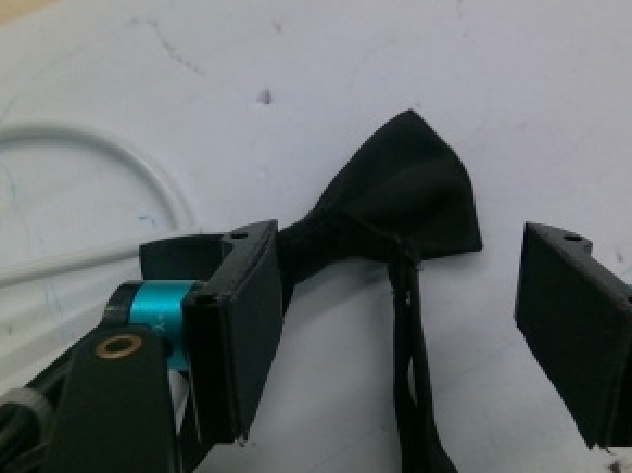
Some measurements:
**Tell me how far it is between the strap near (415,408) and the spot at (181,152). Roughly is fine. Spell it out.**
One hundred thirteen millimetres

**Tell me how far it is between the spot at (57,66) and the spot at (402,406). Roughly is fine. Spell it out.**
One hundred seventy-nine millimetres

**Tell me how far it is between the spot at (498,406) and the spot at (370,176). Roughly is fine. Spell it out.**
Seventy-three millimetres

**Tell me how far it is between the spot at (242,46) and the spot at (294,443). Roughly is fine. Spell it out.**
One hundred forty-one millimetres

**Checking: how far is the spot at (57,66) from my camera right now? Roughly is fine. Spell it out.**
One hundred ninety millimetres

